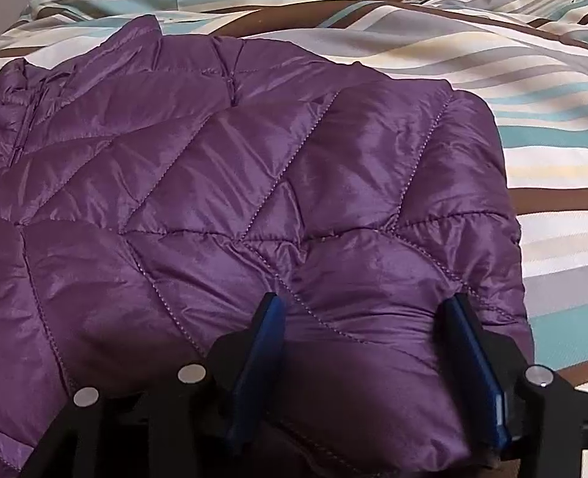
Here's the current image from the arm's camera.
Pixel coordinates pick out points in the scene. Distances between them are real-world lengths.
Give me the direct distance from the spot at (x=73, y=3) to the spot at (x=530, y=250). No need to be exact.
The distance from the spot at (x=73, y=3) to the spot at (x=530, y=250) is 35 inches.
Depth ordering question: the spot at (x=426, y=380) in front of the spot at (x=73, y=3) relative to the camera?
yes
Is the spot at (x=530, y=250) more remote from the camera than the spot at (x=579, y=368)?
yes
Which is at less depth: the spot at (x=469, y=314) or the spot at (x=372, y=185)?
The spot at (x=469, y=314) and the spot at (x=372, y=185) differ in depth, and the closer of them is the spot at (x=469, y=314).
